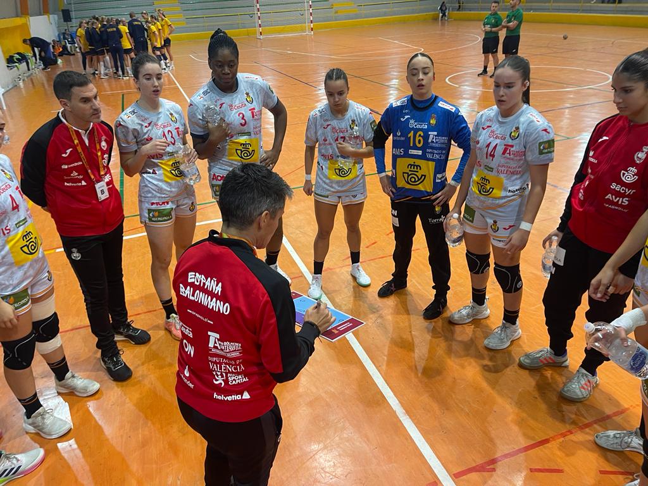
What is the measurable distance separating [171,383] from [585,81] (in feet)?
41.8

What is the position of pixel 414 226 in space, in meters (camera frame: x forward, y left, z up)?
(3.99, -0.79, 0.15)

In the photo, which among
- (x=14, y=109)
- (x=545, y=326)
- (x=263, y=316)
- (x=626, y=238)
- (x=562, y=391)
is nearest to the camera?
(x=263, y=316)

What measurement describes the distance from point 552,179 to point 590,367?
4.02 meters

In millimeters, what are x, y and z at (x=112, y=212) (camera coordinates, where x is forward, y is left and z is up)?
(3260, 1499, 217)

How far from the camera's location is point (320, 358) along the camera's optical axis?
11.9ft

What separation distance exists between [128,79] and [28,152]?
1584cm

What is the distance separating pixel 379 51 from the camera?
62.7 feet

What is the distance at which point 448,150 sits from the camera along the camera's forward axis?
11.9 ft

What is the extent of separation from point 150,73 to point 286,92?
9749mm

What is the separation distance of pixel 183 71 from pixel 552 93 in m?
12.3

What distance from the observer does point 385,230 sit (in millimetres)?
5531

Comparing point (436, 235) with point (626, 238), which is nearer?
point (626, 238)

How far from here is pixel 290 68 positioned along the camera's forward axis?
16328mm

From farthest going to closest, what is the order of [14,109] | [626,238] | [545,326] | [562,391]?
[14,109]
[545,326]
[562,391]
[626,238]

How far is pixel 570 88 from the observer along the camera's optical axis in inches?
443

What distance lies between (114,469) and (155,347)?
3.89 ft

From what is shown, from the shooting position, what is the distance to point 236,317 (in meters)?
1.66

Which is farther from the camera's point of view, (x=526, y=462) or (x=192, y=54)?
(x=192, y=54)

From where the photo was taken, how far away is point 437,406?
10.2 feet

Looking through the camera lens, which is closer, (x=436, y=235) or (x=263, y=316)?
(x=263, y=316)

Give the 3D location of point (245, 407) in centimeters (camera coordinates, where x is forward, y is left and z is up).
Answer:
(181, 31, -65)

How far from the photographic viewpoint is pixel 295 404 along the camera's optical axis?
10.5ft
